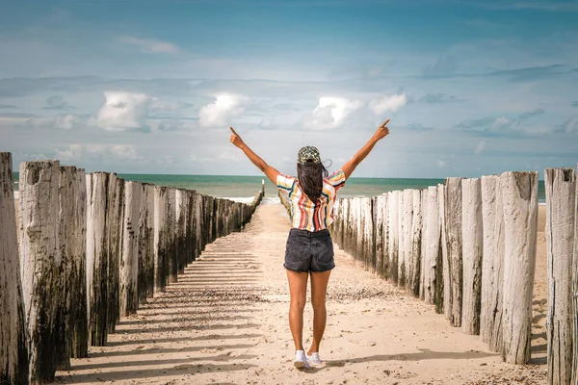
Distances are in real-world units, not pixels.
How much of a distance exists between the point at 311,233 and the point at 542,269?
8.10 metres

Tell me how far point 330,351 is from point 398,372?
80 centimetres

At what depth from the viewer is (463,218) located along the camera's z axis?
249 inches

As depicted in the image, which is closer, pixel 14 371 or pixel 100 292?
pixel 14 371

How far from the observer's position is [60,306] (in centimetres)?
487

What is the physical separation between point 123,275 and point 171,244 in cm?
291

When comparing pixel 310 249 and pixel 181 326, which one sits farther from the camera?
pixel 181 326

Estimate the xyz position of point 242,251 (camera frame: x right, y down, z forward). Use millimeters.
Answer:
(-1252, 1588, 16125)

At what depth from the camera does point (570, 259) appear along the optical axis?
442 centimetres

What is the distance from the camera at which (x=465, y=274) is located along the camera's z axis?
6293mm

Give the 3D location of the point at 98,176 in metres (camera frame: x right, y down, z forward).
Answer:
(-1.87, -0.16, 5.92)

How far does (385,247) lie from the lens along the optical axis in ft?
34.9

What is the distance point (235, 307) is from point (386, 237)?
3.67 m

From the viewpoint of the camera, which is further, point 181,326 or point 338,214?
point 338,214

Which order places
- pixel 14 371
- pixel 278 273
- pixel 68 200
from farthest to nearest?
pixel 278 273 > pixel 68 200 > pixel 14 371

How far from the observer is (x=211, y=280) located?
10.6 m

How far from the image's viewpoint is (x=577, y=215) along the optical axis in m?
4.04

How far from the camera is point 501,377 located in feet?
16.1

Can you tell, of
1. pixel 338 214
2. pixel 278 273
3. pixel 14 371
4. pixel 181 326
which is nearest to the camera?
pixel 14 371

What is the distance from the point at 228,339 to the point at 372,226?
6.26 metres

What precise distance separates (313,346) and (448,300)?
2210 millimetres

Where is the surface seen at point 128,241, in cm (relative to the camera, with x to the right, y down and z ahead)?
(-189, 57, 710)

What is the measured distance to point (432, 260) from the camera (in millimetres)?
7781
